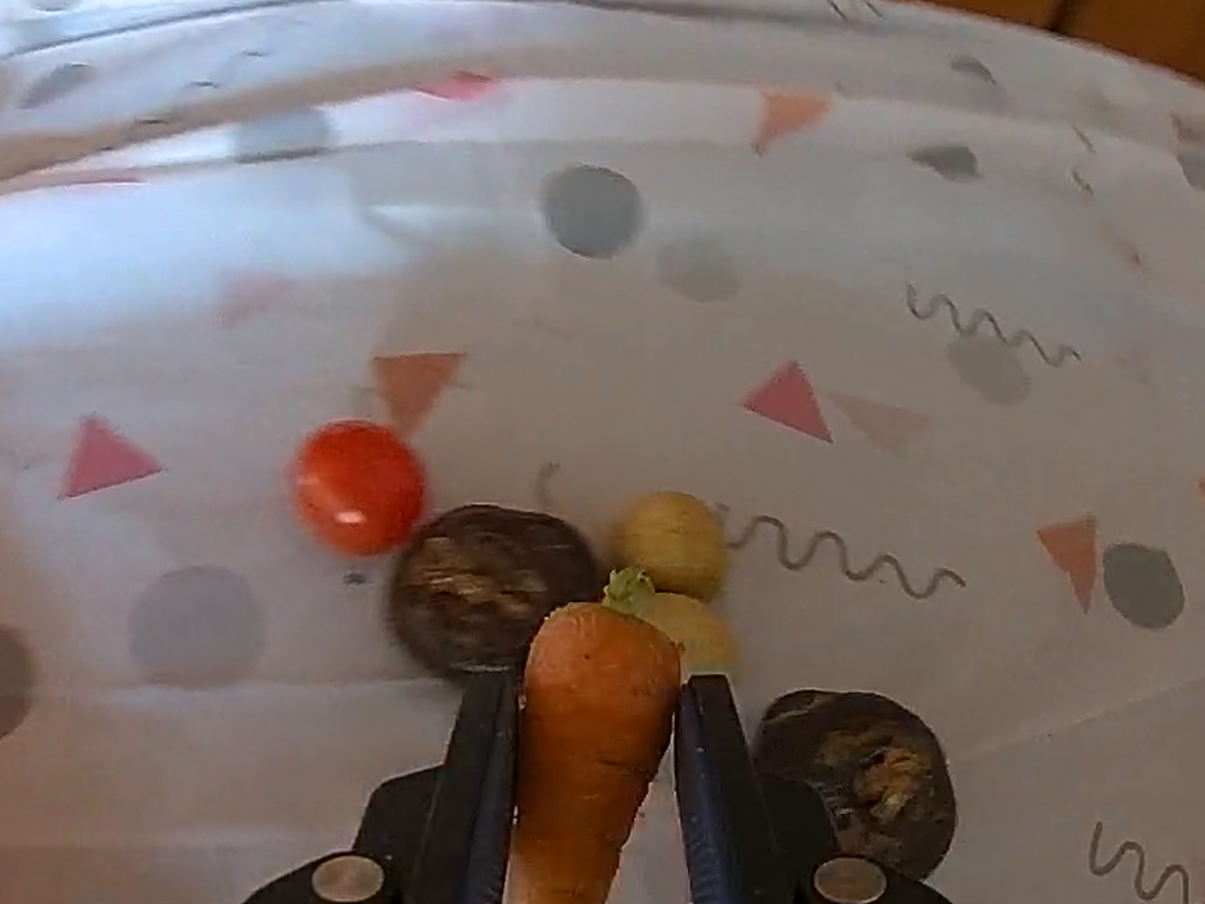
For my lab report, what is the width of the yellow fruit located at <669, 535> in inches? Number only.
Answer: 1.0
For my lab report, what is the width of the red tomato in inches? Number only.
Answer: 1.2
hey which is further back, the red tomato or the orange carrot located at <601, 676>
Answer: red tomato
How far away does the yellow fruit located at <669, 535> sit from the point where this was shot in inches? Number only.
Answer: 8.0
